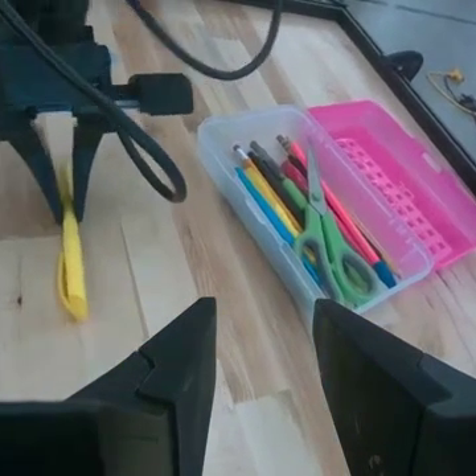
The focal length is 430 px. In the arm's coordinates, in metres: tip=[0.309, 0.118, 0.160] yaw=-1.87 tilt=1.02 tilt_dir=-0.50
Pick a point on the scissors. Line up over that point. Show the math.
Scissors: pixel (344, 270)
Spot straight below the gripper: (141, 448)
Offset right in the picture ≈ 0.150 m
Offset up in the picture ≈ 0.144 m
Picture right, in the arm's axes = (cos(yaw), sin(yaw)) = (cos(-1.87), sin(-1.87)) = (-0.295, -0.956)
Picture up, in the arm's axes = (-sin(yaw), cos(yaw)) = (0.956, -0.295)
Move = offset right × picture right + offset up × picture up = 0.150 × (-0.295, -0.956) + 0.144 × (0.956, -0.295) = (0.093, -0.186) m
Goal = tip + move = (0.309, 0.118) + (0.093, -0.186) = (0.402, -0.068) m
Distance to move = √(0.093² + (-0.186)²) = 0.208 m
Already lined up (within 0.02 m)? 0.208 ≥ 0.02, so no
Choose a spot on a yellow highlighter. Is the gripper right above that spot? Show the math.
Yellow highlighter: pixel (70, 262)
Spot straight below the gripper: (141, 448)
Offset right in the picture ≈ -0.063 m
Offset up in the picture ≈ 0.109 m
Picture right, in the arm's axes = (cos(yaw), sin(yaw)) = (cos(-1.87), sin(-1.87)) = (-0.295, -0.956)
Picture up, in the arm's axes = (-sin(yaw), cos(yaw)) = (0.956, -0.295)
Move = offset right × picture right + offset up × picture up = -0.063 × (-0.295, -0.956) + 0.109 × (0.956, -0.295) = (0.123, 0.028) m
Goal = tip + move = (0.309, 0.118) + (0.123, 0.028) = (0.432, 0.146) m
Distance to move = √(0.123² + 0.028²) = 0.126 m
Lined up (within 0.02 m)? 0.126 ≥ 0.02, so no
